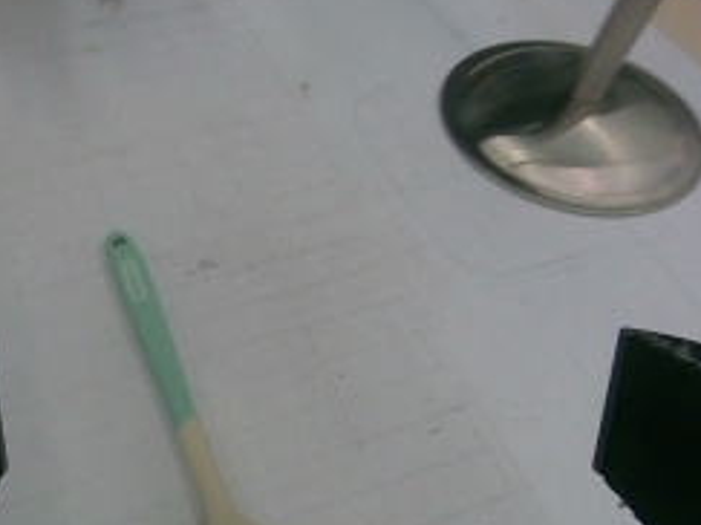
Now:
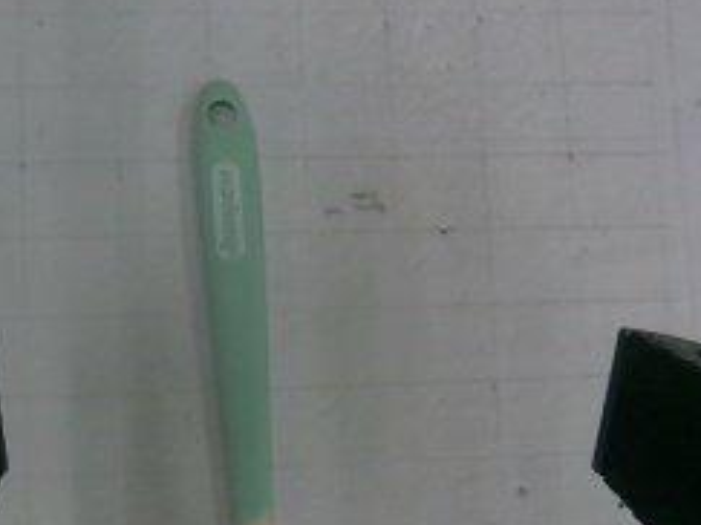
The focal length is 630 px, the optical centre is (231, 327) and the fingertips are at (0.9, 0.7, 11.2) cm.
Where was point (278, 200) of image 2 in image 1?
[159, 273]
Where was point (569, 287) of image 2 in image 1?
[327, 274]
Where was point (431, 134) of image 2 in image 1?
[230, 229]
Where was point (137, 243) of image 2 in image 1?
[88, 311]
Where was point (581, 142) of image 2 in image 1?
[308, 213]
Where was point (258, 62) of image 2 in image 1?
[134, 220]
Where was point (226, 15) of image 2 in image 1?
[112, 206]
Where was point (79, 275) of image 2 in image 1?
[60, 335]
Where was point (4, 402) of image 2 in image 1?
[4, 404]
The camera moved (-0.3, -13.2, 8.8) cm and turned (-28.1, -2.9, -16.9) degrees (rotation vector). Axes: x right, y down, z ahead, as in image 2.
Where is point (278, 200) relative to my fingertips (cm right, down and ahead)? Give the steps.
In image 1: (159, 273)
Lens distortion: small
With the camera's turn undone = (159, 273) rotated by (28.1, 2.9, 16.9) degrees = (255, -95)
Shift in y = -95 - 200 = -295 px
Pixels from centre = -95 - 327 = -422 px
Depth = (focal length * move down - pixels from centre * move ahead) / shift = (630 * (-13.2) - (-422) * 8.8) / (-295) = (-8316 - (-3713.6)) / (-295) = -4602.4 / (-295) = 15.6 cm
Right of the camera = (x - centre x) * depth / focal length = (278 - 231) * 15.6 / 630 = 1.2 cm
Down from the camera = (y - centre y) * depth / focal length = (200 - 327) * 15.6 / 630 = -3.1 cm
From the fingertips = (right, down, depth) - fingertips = (1.2, -3.1, 15.6) - (0.9, 0.7, 11.2) = (0.3, -3.8, 4.4) cm
Between the fingers? no
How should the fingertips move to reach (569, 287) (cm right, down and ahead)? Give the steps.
In image 1: (327, 274)
Lens distortion: small
With the camera's turn undone = (327, 274) rotated by (28.1, 2.9, 16.9) degrees = (444, -33)
Shift in y = -33 - 287 = -320 px
Pixels from centre = -33 - 327 = -360 px
Depth = (focal length * move down - pixels from centre * move ahead) / shift = (630 * (-13.2) - (-360) * 8.8) / (-320) = (-8316 - (-3168)) / (-320) = -5148 / (-320) = 16.1 cm
Right of the camera = (x - centre x) * depth / focal length = (569 - 231) * 16.1 / 630 = 8.6 cm
Down from the camera = (y - centre y) * depth / focal length = (287 - 327) * 16.1 / 630 = -1.0 cm
From the fingertips = (right, down, depth) - fingertips = (8.6, -1.0, 16.1) - (0.9, 0.7, 11.2) = (7.7, -1.7, 4.9) cm
Between the fingers? no
